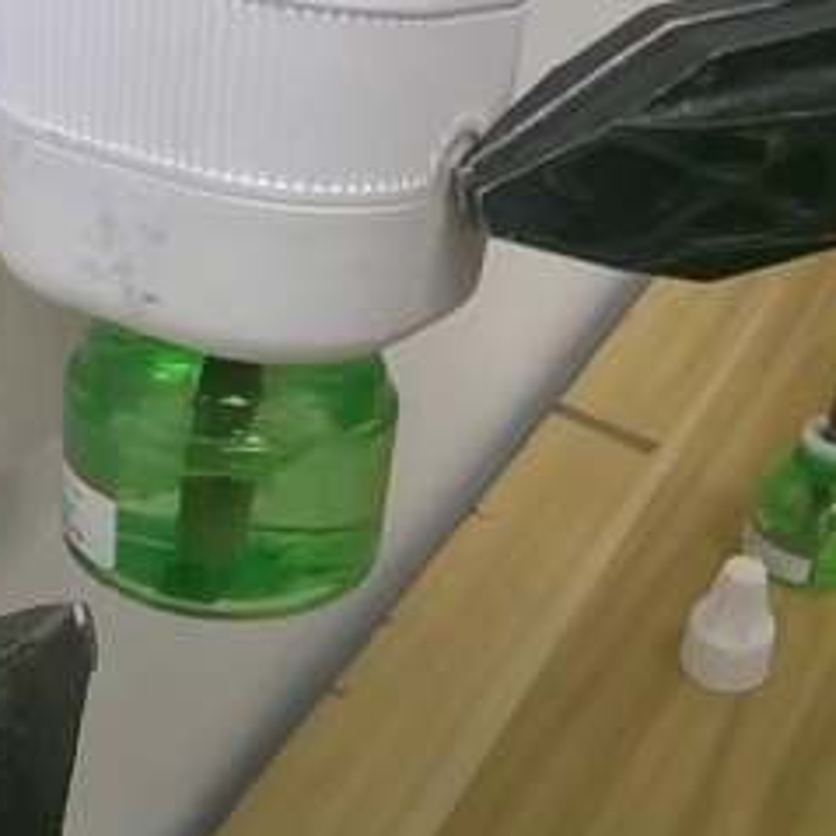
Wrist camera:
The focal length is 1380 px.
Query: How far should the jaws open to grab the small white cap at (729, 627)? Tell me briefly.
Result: Roughly 2.6 centimeters.
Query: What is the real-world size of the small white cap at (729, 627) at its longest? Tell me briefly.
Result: 4.3 centimeters, roughly.
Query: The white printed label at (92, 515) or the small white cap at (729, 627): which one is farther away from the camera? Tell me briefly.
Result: The small white cap, by depth.
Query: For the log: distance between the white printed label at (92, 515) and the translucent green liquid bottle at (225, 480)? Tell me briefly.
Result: It's about 2.1 centimeters.
